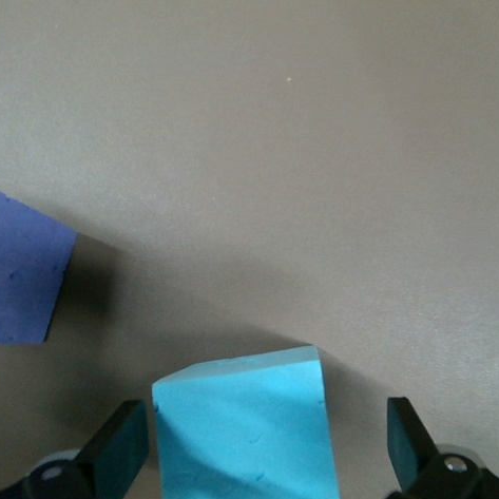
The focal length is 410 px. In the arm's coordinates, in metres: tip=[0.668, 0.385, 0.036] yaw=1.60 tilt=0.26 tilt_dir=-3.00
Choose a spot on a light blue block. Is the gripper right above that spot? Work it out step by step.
Light blue block: pixel (246, 427)
Where the gripper would land: (267, 403)
Gap right in the image ≈ -0.006 m
Gap up in the image ≈ -0.004 m
Image right, in the arm's axes = (cos(yaw), sin(yaw)) = (cos(1.60), sin(1.60)) = (-0.029, 1.000)
Image up, in the arm's axes = (-sin(yaw), cos(yaw)) = (-1.000, -0.029)
Move = gap right · image right + gap up · image up = -0.006 · (-0.029, 1.000) + (-0.004) · (-1.000, -0.029) = (0.004, -0.006) m
New position = tip + move = (0.668, 0.385) + (0.004, -0.006) = (0.672, 0.379) m
Length of the move = √(0.004² + (-0.006)²) = 0.007 m
Lined up (within 0.02 m)? 0.007 < 0.02, so yes
